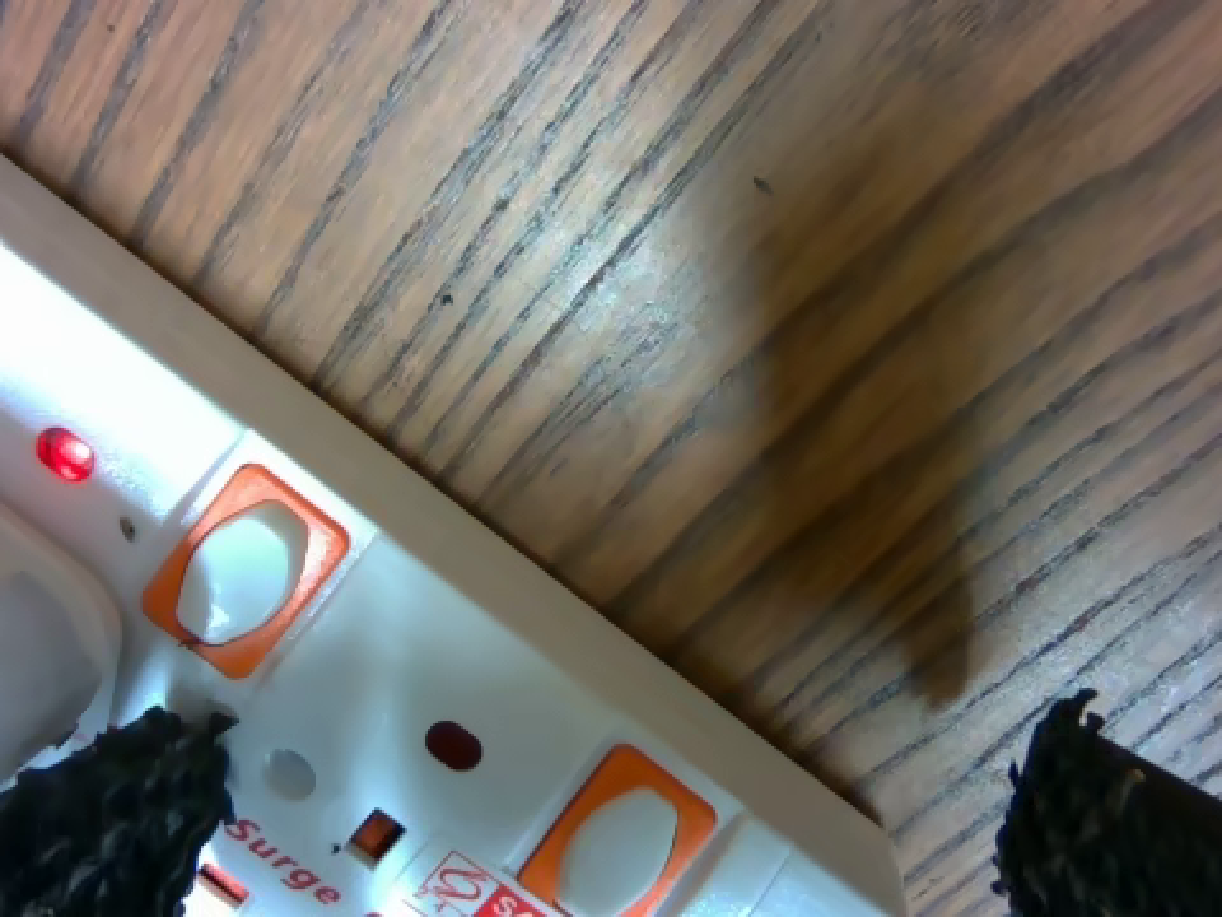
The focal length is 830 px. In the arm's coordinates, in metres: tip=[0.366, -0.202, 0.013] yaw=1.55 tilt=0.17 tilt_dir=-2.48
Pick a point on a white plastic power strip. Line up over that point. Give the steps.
White plastic power strip: at (52, 340)
Where the gripper would land: (626, 739)
Offset right in the picture ≈ -0.066 m
Offset up in the picture ≈ 0.046 m
Picture right, in the arm's axes = (cos(yaw), sin(yaw)) = (cos(1.55), sin(1.55)) = (0.021, 1.000)
Picture up, in the arm's axes = (-sin(yaw), cos(yaw)) = (-1.000, 0.021)
Move = offset right × picture right + offset up × picture up = -0.066 × (0.021, 1.000) + 0.046 × (-1.000, 0.021) = (-0.047, -0.065) m
Goal = tip + move = (0.366, -0.202) + (-0.047, -0.065) = (0.319, -0.267) m
Length of the move = √((-0.047)² + (-0.065)²) = 0.080 m
Already lined up (within 0.02 m)? 0.080 ≥ 0.02, so no
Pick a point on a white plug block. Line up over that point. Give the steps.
White plug block: at (243, 569)
Where the gripper would land: (626, 739)
Offset right in the picture ≈ -0.044 m
Offset up in the picture ≈ 0.020 m
Picture right, in the arm's axes = (cos(yaw), sin(yaw)) = (cos(1.55), sin(1.55)) = (0.021, 1.000)
Picture up, in the arm's axes = (-sin(yaw), cos(yaw)) = (-1.000, 0.021)
Move = offset right × picture right + offset up × picture up = -0.044 × (0.021, 1.000) + 0.020 × (-1.000, 0.021) = (-0.021, -0.044) m
Goal = tip + move = (0.366, -0.202) + (-0.021, -0.044) = (0.345, -0.246) m
Length of the move = √((-0.021)² + (-0.044)²) = 0.049 m
Already lined up (within 0.02 m)? 0.049 ≥ 0.02, so no
